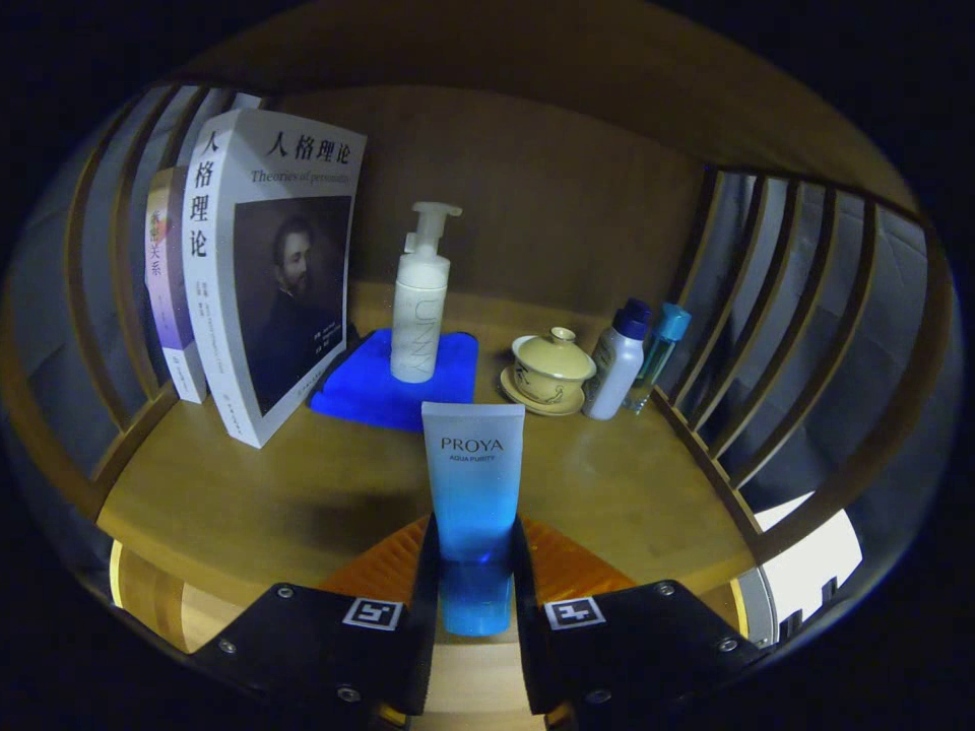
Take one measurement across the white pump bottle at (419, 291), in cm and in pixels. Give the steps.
True size ≈ 4.1 cm
Endpoints: (395, 287), (445, 296)
Size in pixels = √((445 − 395)² + (296 − 287)²) = 51 px
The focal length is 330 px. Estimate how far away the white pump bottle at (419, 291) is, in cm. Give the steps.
Depth = focal length × true size / size in pixels = 330 × 4.1 / 51 = 26.5 cm
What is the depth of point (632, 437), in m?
0.30
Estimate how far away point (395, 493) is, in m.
0.21
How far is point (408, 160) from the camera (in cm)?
25.8
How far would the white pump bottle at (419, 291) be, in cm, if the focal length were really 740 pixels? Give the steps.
Depth = focal length × true size / size in pixels = 740 × 4.1 / 51 = 59.5 cm
